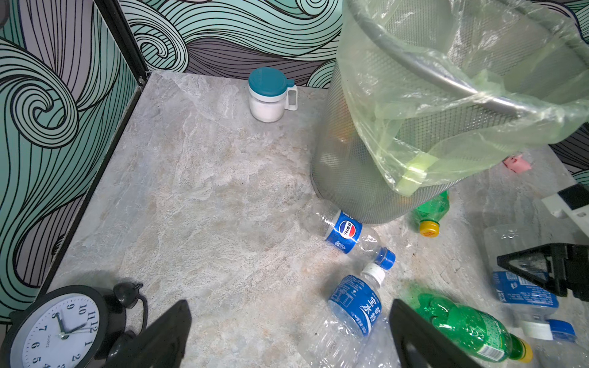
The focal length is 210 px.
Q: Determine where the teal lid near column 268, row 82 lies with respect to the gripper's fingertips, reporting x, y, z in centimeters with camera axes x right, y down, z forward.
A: (-4.4, -26.4, 34.6)
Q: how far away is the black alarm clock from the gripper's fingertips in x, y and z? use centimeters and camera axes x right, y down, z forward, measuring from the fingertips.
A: (-27.2, 11.2, 15.9)
